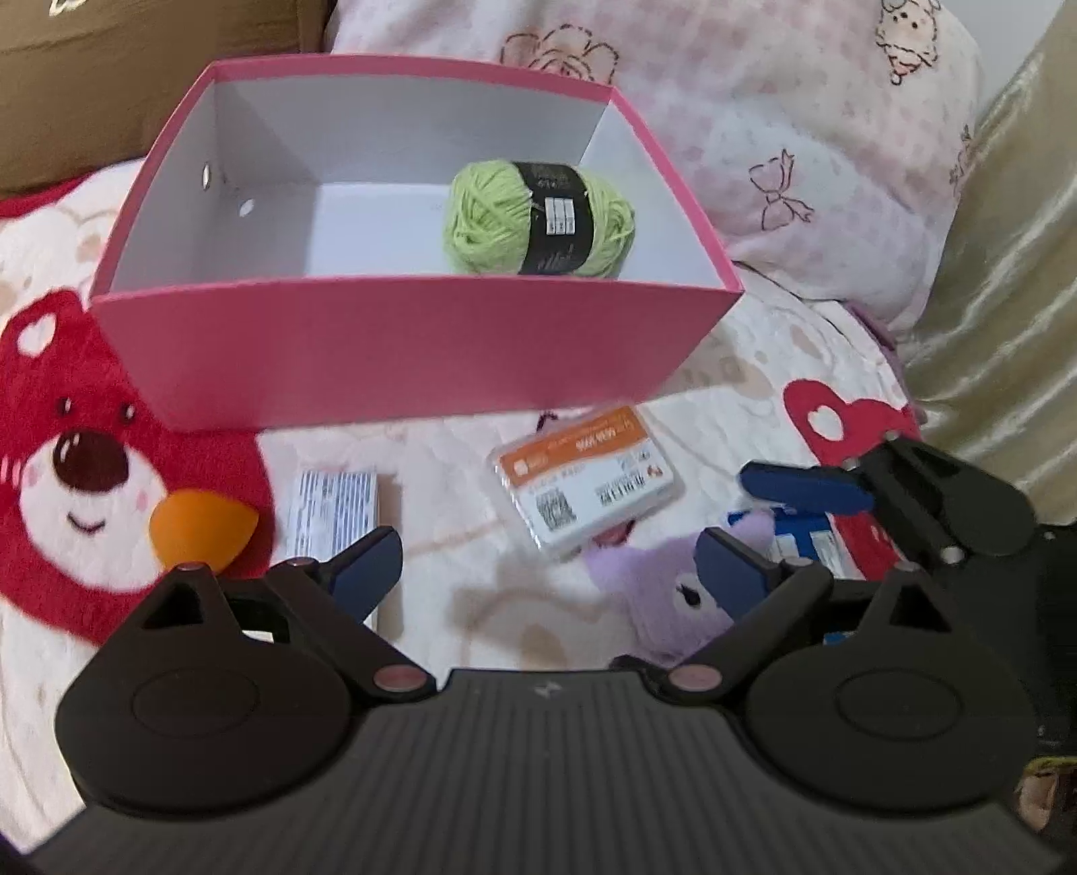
distance from the small white printed carton near (x=334, y=512) to the orange-and-white card case near (x=583, y=492) = 12.0 cm
the orange-and-white card case near (x=583, y=492) actual length = 9.2 cm
width (the orange-and-white card case near (x=583, y=492)) = 6.0 cm
the orange sponge near (x=202, y=529) to the pink box near (x=418, y=351) dist = 12.8 cm
far object the purple plush toy near (x=647, y=593) vs the green yarn ball near (x=539, y=219) = The green yarn ball
